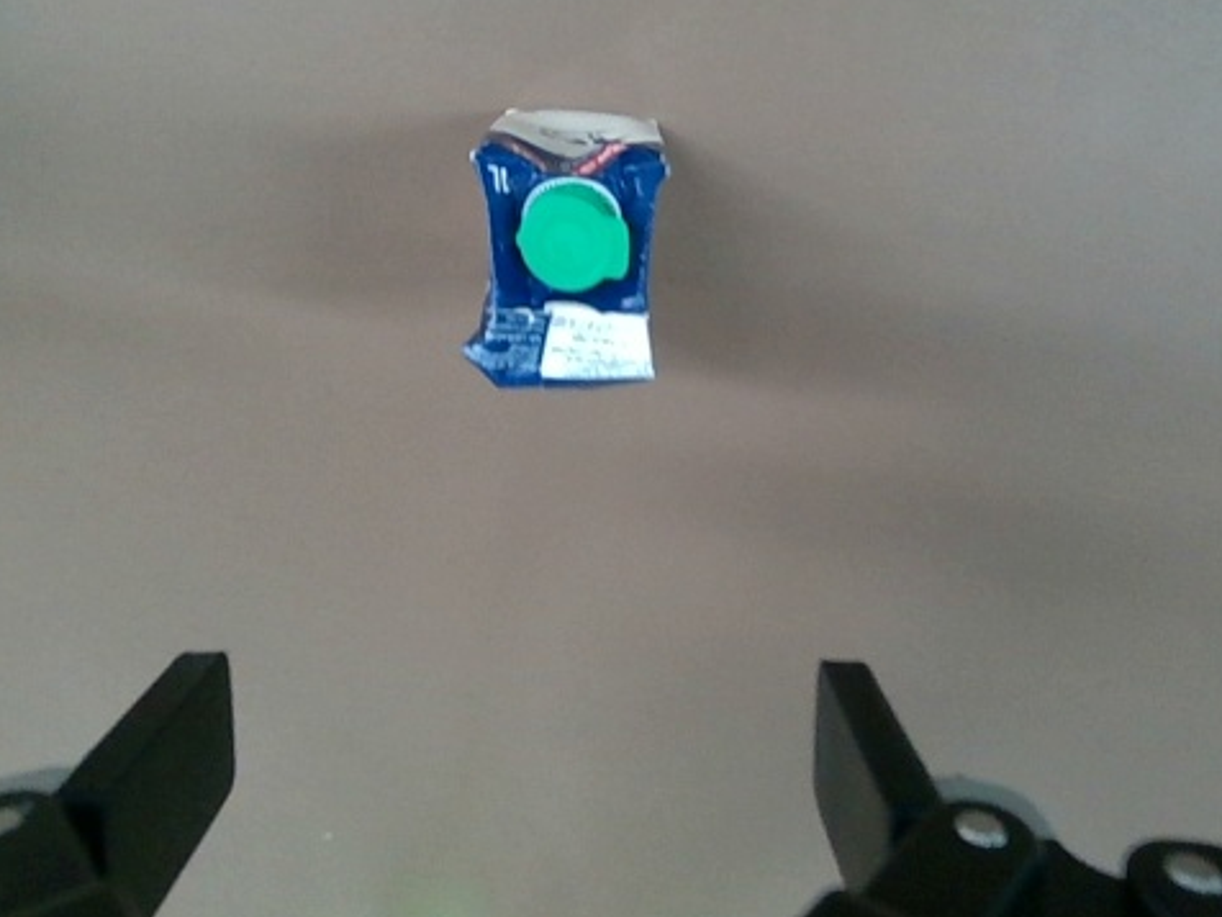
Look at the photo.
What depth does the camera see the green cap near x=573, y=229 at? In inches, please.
11.8
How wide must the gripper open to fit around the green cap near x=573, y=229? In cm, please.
3.5
